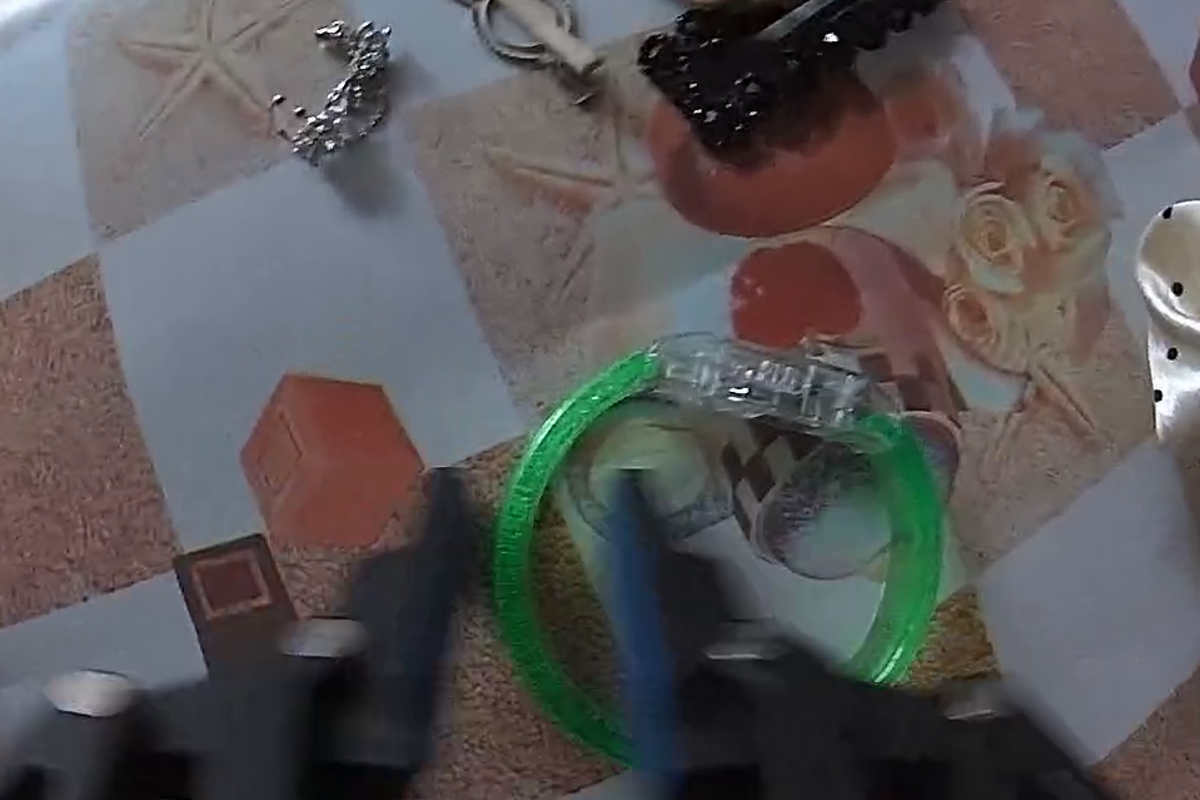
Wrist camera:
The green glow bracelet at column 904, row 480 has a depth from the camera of 12.6 cm.
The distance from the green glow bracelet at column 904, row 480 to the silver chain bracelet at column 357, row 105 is 12.5 cm.
